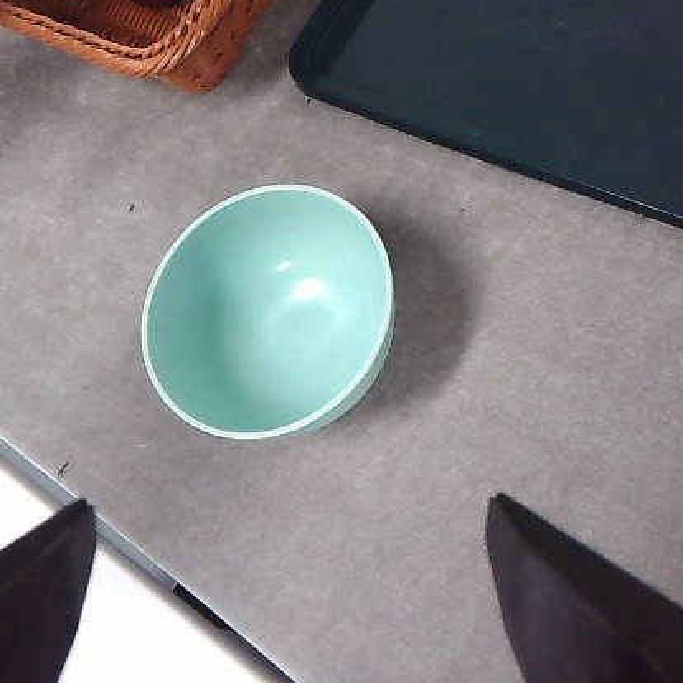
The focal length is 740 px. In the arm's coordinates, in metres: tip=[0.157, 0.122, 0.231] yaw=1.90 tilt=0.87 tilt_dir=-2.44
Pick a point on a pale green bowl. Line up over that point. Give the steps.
Pale green bowl: pixel (268, 319)
Where the gripper would land: (497, 614)
Gap right in the image ~ -0.100 m
Gap up in the image ~ 0.145 m
Image right, in the arm's axes = (cos(yaw), sin(yaw)) = (cos(1.90), sin(1.90)) = (-0.323, 0.946)
Image up, in the arm's axes = (-sin(yaw), cos(yaw)) = (-0.946, -0.323)
Move = gap right * image right + gap up * image up = -0.100 * (-0.323, 0.946) + 0.145 * (-0.946, -0.323) = (-0.105, -0.141) m
New position = tip + move = (0.157, 0.122) + (-0.105, -0.141) = (0.052, -0.019) m
Length of the move = sqrt((-0.105)**2 + (-0.141)**2) = 0.176 m
Lined up already (within 0.02 m)? 0.176 >= 0.02, so no
